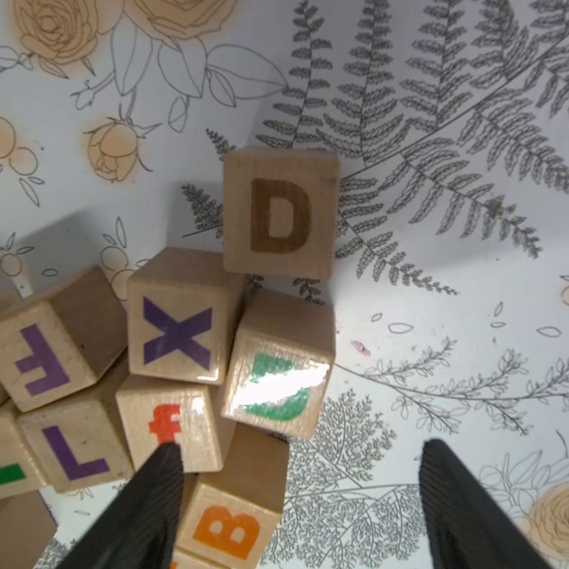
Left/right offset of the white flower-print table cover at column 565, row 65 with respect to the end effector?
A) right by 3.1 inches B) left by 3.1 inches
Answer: A) right by 3.1 inches
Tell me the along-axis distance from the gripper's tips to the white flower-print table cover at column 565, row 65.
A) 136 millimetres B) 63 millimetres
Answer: B) 63 millimetres
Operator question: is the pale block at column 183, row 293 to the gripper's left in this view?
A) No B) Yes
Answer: B) Yes
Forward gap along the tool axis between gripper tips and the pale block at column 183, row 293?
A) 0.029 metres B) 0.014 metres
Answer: A) 0.029 metres
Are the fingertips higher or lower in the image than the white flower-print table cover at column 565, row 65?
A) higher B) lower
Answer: B) lower
